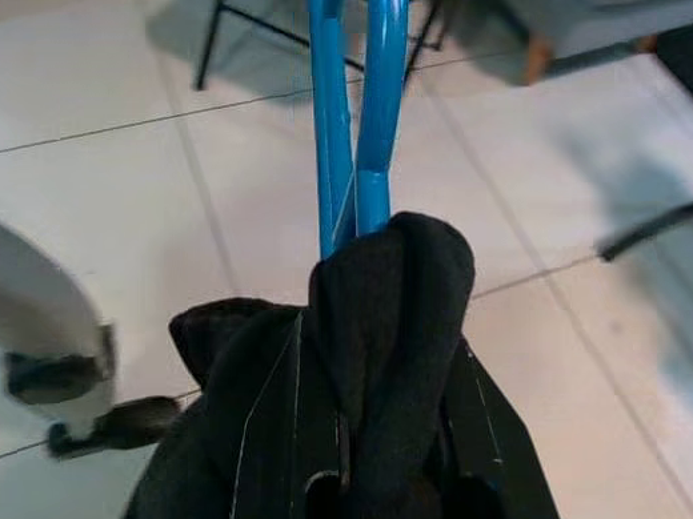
Prompt: Distance from the blue rods seen at (x=383, y=87) to the spot at (x=544, y=204)?
A. 3417 millimetres
B. 1019 millimetres
C. 1866 millimetres
D. 556 millimetres
Response: B.

Prompt: The spot at (x=544, y=204) or the spot at (x=233, y=506), which one's closer?
A. the spot at (x=233, y=506)
B. the spot at (x=544, y=204)
Response: A.

Prompt: Distance between the cloth seen at (x=383, y=328) and the spot at (x=413, y=248) please
Response: 13 millimetres.

Prompt: In the actual world, the spot at (x=533, y=204) is how far from the spot at (x=233, y=506)?
A. 2263 millimetres
B. 1042 millimetres
Response: B.

